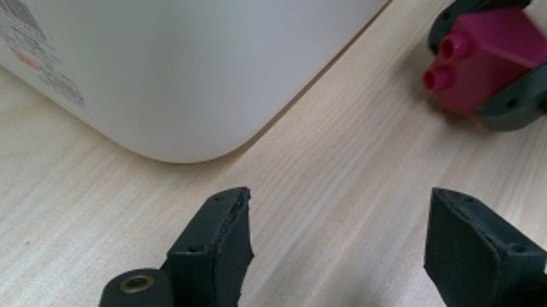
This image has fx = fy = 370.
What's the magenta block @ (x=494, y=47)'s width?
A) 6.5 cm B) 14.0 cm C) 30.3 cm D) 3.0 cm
D
